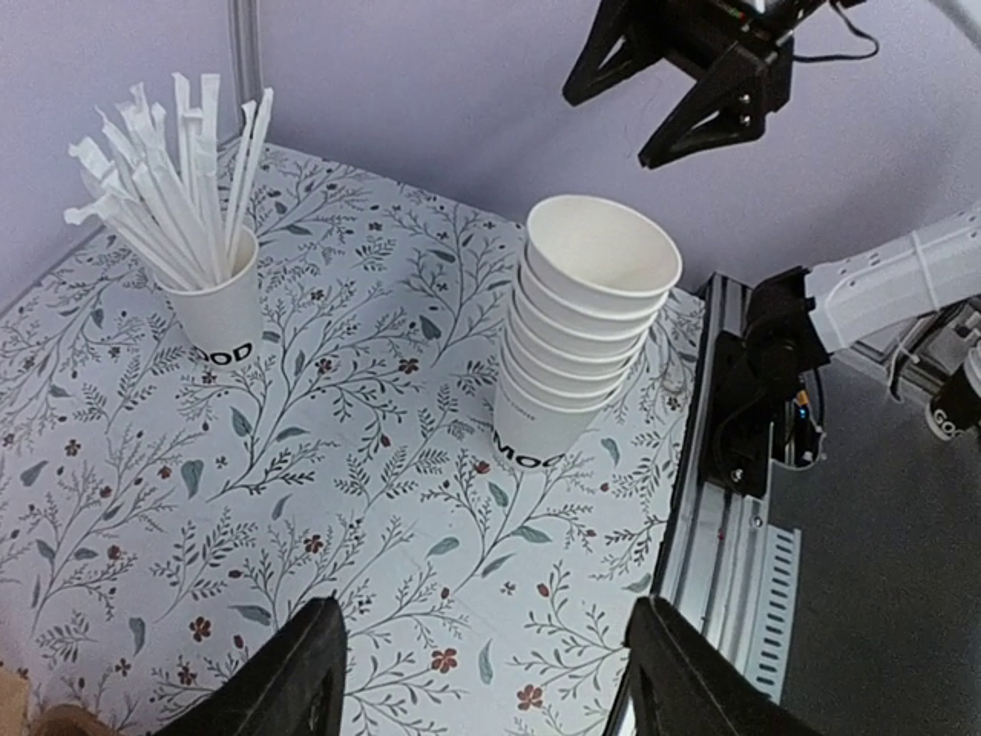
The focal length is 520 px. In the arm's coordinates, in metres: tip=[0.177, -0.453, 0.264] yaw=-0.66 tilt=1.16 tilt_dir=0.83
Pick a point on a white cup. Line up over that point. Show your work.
White cup: at (598, 252)
Where the gripper would land: (417, 697)
Offset right in the picture ~ 0.080 m
Offset up in the picture ~ 0.225 m
Picture right, in the arm's axes = (cos(yaw), sin(yaw)) = (cos(-0.66), sin(-0.66)) = (0.790, -0.613)
Picture up, in the arm's axes = (-sin(yaw), cos(yaw)) = (0.613, 0.790)
Move = offset right * picture right + offset up * picture up = 0.080 * (0.790, -0.613) + 0.225 * (0.613, 0.790) = (0.201, 0.129) m
New position = tip + move = (0.177, -0.453) + (0.201, 0.129) = (0.378, -0.324) m
Distance to move = sqrt(0.201**2 + 0.129**2) = 0.239 m
Lined up already (within 0.02 m)? 0.239 >= 0.02, so no
